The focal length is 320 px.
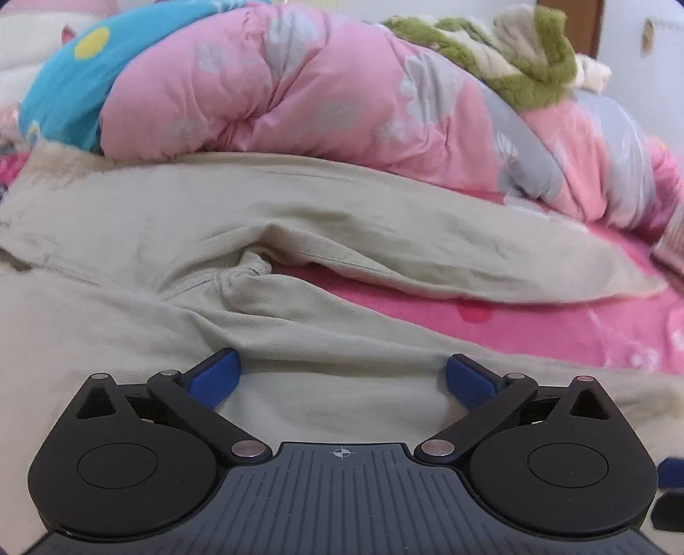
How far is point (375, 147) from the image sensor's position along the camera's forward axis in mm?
368

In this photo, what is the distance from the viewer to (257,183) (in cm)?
28.8

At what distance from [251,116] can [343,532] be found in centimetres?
39.8

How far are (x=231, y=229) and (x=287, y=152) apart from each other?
0.219 metres

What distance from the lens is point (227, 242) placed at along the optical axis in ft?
0.566

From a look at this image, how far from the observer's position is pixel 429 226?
0.299m

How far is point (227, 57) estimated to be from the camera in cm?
27.9

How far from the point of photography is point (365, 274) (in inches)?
7.63

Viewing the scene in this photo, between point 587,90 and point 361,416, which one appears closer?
point 361,416

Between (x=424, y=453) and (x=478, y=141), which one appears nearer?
(x=424, y=453)

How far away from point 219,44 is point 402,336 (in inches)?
14.41

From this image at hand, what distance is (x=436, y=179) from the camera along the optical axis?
1.322ft

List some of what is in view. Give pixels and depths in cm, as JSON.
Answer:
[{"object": "beige cotton trousers", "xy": [141, 308], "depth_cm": 13.0}, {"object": "bright pink floral bedsheet", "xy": [534, 324], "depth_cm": 20.2}]

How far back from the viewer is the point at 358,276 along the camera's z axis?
0.635 feet

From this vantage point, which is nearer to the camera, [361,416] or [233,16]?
[361,416]

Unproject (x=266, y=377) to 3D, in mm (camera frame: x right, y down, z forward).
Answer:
(-32, 40, 127)

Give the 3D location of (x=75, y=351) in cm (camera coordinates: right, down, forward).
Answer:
(-11.9, 3.1, 10.2)

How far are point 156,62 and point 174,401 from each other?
36.8 cm
